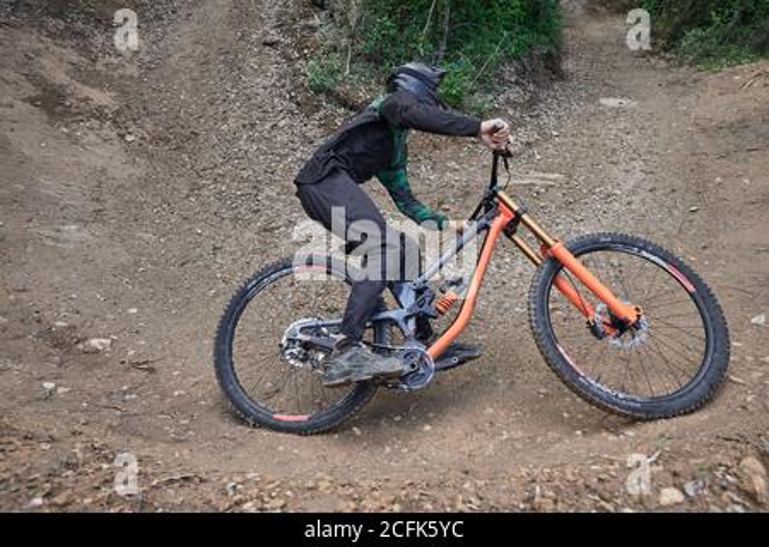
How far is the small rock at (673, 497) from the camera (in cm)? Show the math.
Edges: (658, 496), (684, 496)
Actual size ≈ 12.6 cm
Apparent size = 684 − 658 = 26 px
Focal length ≈ 680 px
Depth = focal length × actual size ÷ apparent size = 680 × 12.6 ÷ 26 = 329.5 cm
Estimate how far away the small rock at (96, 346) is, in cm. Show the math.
Edges: (81, 345), (111, 345)
Actual size ≈ 23.9 cm
Apparent size = 111 − 81 = 30 px
Depth = focal length × actual size ÷ apparent size = 680 × 23.9 ÷ 30 = 541.7 cm
